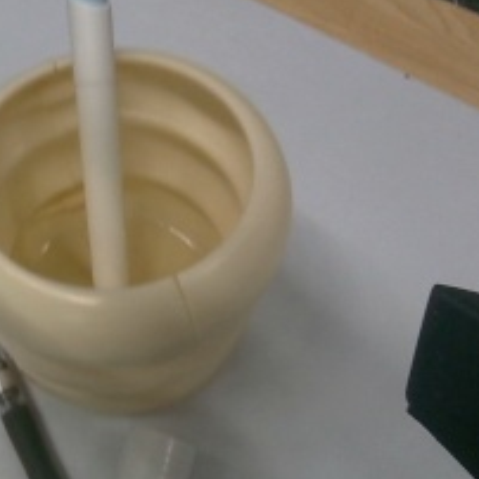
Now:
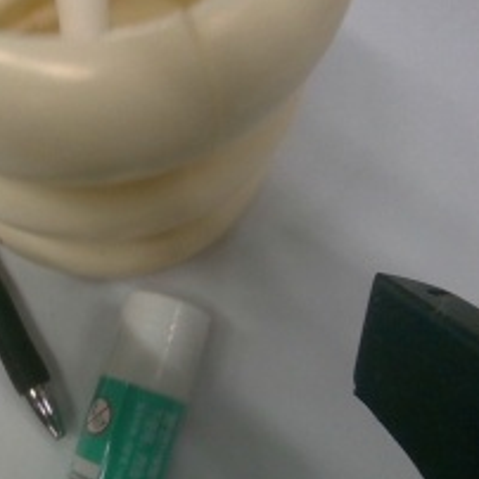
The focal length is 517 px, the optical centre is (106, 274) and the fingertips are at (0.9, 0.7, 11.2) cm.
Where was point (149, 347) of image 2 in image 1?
[147, 475]
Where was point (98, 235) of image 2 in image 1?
[111, 391]
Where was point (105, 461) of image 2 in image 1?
out of view
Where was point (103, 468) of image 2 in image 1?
out of view
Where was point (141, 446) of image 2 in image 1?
out of view
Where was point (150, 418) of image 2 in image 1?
out of view
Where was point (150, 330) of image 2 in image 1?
[148, 461]
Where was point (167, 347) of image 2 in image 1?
[162, 475]
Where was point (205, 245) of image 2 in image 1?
[192, 389]
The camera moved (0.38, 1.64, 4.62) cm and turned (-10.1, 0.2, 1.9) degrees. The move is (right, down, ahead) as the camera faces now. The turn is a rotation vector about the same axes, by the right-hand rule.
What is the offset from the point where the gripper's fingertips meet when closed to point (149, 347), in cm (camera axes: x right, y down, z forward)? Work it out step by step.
In image 1: (147, 475)
Lens distortion: small
Corrected for the turn = (147, 475) rotated by (10.1, -0.2, -1.9) degrees = (148, 374)
Parallax in y = 374 - 347 = 27 px
Pixels from centre = 374 - 274 = 100 px
Depth = (focal length * move down - pixels from centre * move ahead) / parallax = (517 * 1.64 - 100 * 4.62) / 27 = (847.88 - 462) / 27 = 385.88 / 27 = 14.3 cm
Right of the camera = (x - centre x) * depth / focal length = (149 - 106) * 14.3 / 517 = 1.2 cm
Down from the camera = (y - centre y) * depth / focal length = (347 - 274) * 14.3 / 517 = 2.0 cm
Offset = (right, down, depth) - fingertips = (1.2, 2.0, 14.3) - (0.9, 0.7, 11.2) = (0.3, 1.3, 3.1) cm
Is that point where the fingertips would close? no
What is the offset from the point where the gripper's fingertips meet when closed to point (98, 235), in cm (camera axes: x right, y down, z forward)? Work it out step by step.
In image 1: (111, 391)
Lens distortion: small
Corrected for the turn = (111, 391) rotated by (10.1, -0.2, -1.9) degrees = (111, 298)
Parallax in y = 298 - 235 = 63 px
Pixels from centre = 298 - 274 = 24 px
Depth = (focal length * move down - pixels from centre * move ahead) / parallax = (517 * 1.64 - 24 * 4.62) / 63 = (847.88 - 110.88) / 63 = 737 / 63 = 11.7 cm
Right of the camera = (x - centre x) * depth / focal length = (98 - 106) * 11.7 / 517 = -0.2 cm
Down from the camera = (y - centre y) * depth / focal length = (235 - 274) * 11.7 / 517 = -0.9 cm
Offset = (right, down, depth) - fingertips = (-0.2, -0.9, 11.7) - (0.9, 0.7, 11.2) = (-1.1, -1.6, 0.5) cm
Is that point where the fingertips would close? maybe
